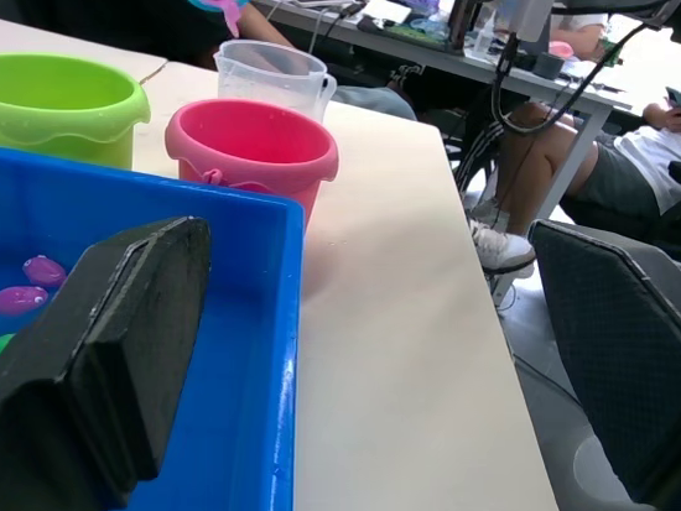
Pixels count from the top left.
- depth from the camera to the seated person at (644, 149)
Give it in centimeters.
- 131.3 cm.
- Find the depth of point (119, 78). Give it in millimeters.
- 343 mm.
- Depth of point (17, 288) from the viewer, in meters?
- 0.263 m.
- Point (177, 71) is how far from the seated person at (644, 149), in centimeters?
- 124.5 cm.
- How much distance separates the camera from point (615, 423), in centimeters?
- 7.2 cm.
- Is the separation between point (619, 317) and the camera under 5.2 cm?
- No.
